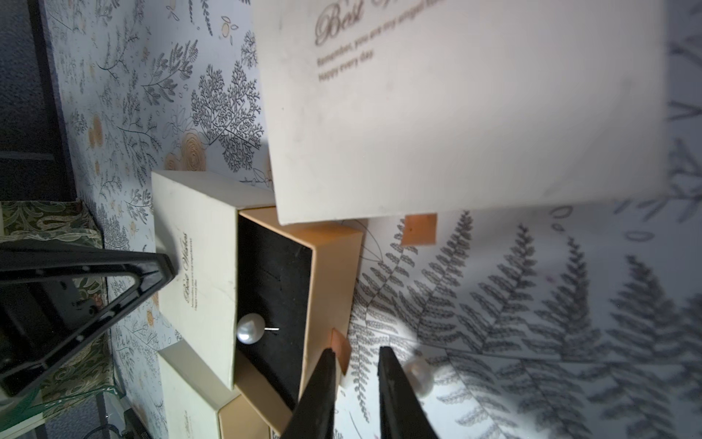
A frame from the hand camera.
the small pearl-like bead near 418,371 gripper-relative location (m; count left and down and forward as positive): -0.025, 0.007, 0.001
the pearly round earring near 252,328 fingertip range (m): 0.056
